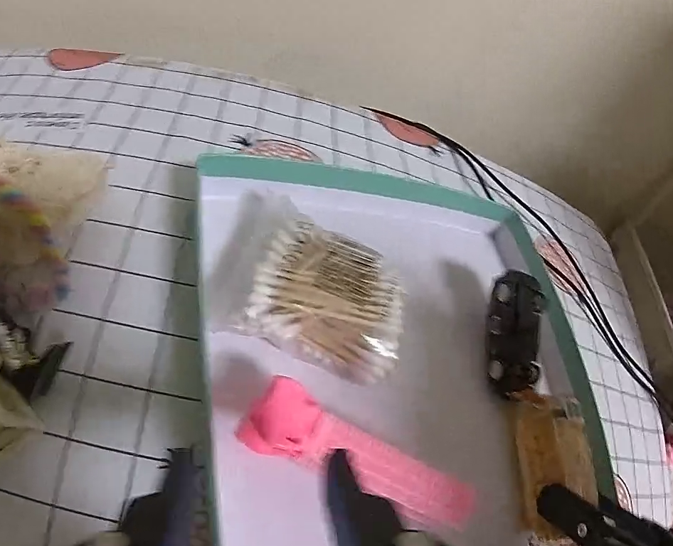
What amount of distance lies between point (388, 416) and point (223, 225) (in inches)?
5.19

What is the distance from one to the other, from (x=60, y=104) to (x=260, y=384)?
249 millimetres

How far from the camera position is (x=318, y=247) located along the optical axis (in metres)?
0.20

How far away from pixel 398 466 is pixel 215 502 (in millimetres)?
76

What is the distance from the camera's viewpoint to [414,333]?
23.9 centimetres

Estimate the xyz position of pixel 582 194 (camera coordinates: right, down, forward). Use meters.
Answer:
(0.318, -0.112, 0.495)

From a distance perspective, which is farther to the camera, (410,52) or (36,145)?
(410,52)

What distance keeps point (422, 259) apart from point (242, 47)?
10.51 inches

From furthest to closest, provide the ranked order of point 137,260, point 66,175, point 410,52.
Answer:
1. point 410,52
2. point 137,260
3. point 66,175

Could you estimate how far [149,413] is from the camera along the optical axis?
16.3 centimetres

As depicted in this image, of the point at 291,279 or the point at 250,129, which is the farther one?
the point at 250,129

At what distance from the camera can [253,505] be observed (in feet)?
0.51

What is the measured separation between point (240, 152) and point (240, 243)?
0.08 metres

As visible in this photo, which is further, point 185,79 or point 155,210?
point 185,79

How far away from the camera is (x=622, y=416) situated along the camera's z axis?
289 millimetres

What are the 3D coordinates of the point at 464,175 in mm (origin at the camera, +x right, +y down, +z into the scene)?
(115, -89, 373)

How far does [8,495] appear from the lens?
0.387ft

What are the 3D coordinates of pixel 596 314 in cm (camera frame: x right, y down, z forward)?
(23.7, 2.6, 34.5)

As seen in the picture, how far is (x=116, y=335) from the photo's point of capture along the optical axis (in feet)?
0.58

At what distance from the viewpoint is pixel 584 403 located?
0.24 m

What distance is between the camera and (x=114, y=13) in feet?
1.06

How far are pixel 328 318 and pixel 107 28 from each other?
14.33 inches

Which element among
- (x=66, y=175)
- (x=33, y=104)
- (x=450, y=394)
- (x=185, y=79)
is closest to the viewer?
(x=66, y=175)
